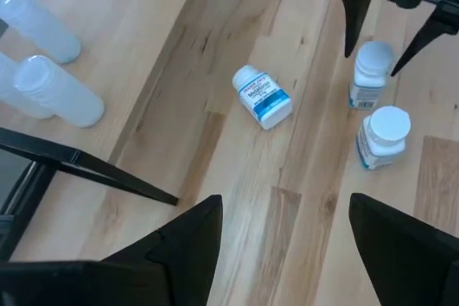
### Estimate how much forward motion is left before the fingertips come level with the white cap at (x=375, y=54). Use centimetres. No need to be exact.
24 centimetres.

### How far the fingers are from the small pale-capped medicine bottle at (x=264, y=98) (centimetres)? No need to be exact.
27 centimetres.

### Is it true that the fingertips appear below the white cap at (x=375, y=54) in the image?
Yes.

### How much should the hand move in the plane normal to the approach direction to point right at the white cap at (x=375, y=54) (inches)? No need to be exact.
Right 5 inches; up 2 inches.

